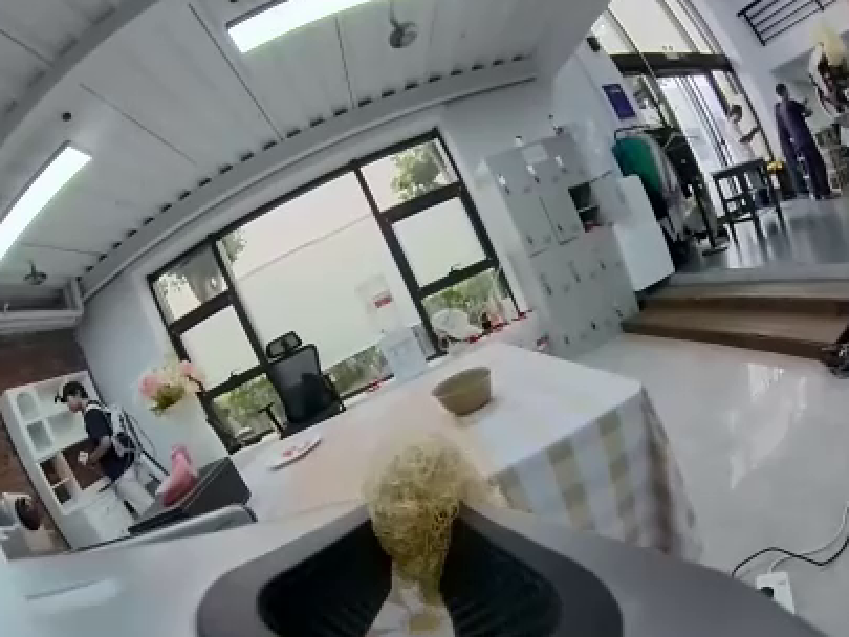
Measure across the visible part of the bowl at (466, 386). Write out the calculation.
Physical size ≈ 9.5 cm
Edge pixels: (440, 405), (491, 380)
Apparent size = √((491 - 440)² + (405 - 380)²) = 57 px
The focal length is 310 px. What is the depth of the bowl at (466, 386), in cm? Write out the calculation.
Depth = focal length × physical size / apparent size = 310 × 9.5 / 57 = 51.7 cm
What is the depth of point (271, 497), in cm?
52.5
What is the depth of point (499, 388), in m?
0.58
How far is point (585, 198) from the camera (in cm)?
247.8
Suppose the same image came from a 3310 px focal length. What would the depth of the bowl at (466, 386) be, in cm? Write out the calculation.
Depth = focal length × physical size / apparent size = 3310 × 9.5 / 57 = 551.7 cm
